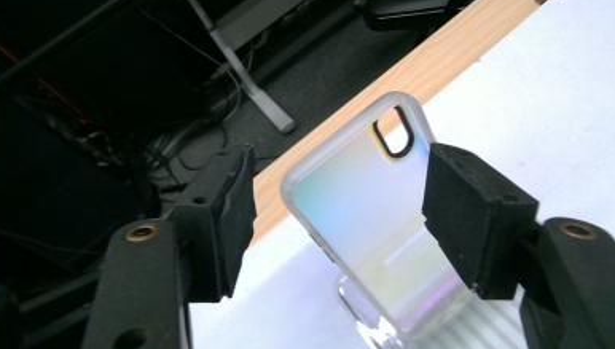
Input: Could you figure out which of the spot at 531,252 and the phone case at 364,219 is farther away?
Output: The phone case at 364,219
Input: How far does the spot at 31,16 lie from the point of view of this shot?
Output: 1211 mm
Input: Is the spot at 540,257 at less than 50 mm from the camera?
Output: No
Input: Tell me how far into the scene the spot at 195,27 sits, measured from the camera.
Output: 1549 mm
